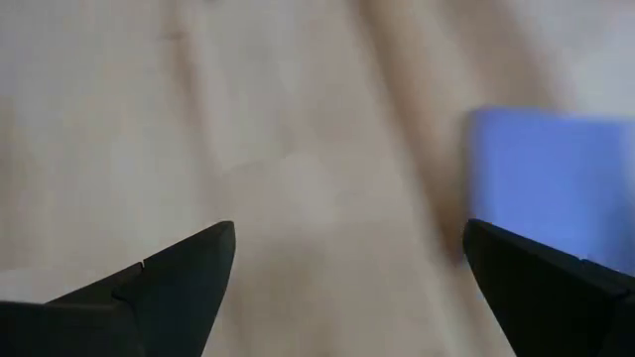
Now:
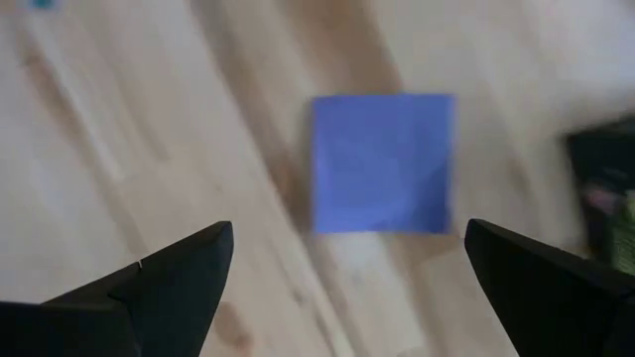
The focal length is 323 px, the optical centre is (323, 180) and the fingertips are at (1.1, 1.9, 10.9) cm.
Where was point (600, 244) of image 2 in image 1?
out of view
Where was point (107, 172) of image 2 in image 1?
[216, 159]
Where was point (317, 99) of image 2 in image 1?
[477, 112]
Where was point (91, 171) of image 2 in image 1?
[200, 157]
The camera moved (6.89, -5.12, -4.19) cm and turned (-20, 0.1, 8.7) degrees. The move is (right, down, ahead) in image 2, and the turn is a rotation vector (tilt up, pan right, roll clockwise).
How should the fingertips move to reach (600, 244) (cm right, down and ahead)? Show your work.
In image 1: out of view, so can't triangulate
Depth by eye: about 17.3 cm
Right of the camera: about 15.0 cm
Down from the camera: about 3.5 cm
From the fingertips = (right, down, depth) - fingertips = (15.0, 3.5, 17.3) - (1.1, 1.9, 10.9) = (13.9, 1.6, 6.4) cm
If I closed now, would that point be between the fingertips? no
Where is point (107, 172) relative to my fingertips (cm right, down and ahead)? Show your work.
In image 1: (216, 159)
Lens distortion: small
With the camera's turn undone = (216, 159) rotated by (20, -0.1, -8.7) degrees = (196, 57)
Shift in y = 57 - 172 = -115 px
Pixels from centre = 57 - 180 = -123 px
Depth = (focal length * move down - pixels from centre * move ahead) / shift = (323 * (-5.12) - (-123) * (-4.19)) / (-115) = (-1653.76 - 515.37) / (-115) = -2169.13 / (-115) = 18.9 cm
Right of the camera = (x - centre x) * depth / focal length = (107 - 323) * 18.9 / 323 = -12.6 cm
Down from the camera = (y - centre y) * depth / focal length = (172 - 180) * 18.9 / 323 = -0.5 cm
From the fingertips = (right, down, depth) - fingertips = (-12.6, -0.5, 18.9) - (1.1, 1.9, 10.9) = (-13.7, -2.4, 8.0) cm
If I closed now, would that point be between the fingertips? no
